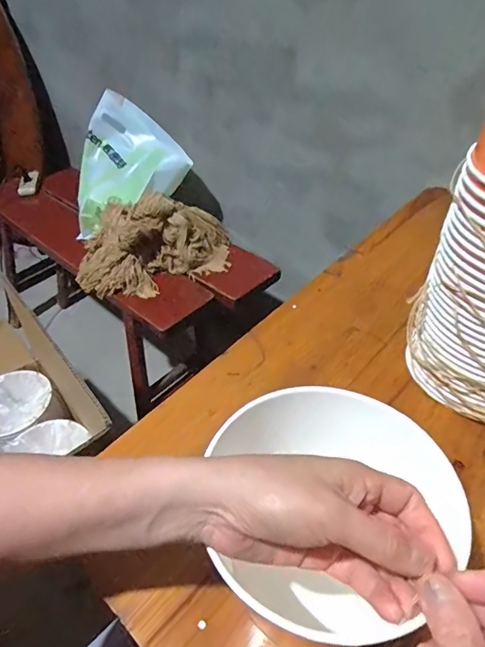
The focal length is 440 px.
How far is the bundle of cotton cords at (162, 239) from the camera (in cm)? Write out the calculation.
Opposite edges: (85, 246), (229, 246)
Real size ≈ 33.4 cm
Size in the image = 229 − 85 = 144 px
Depth = focal length × real size / size in the image = 440 × 33.4 / 144 = 102.1 cm
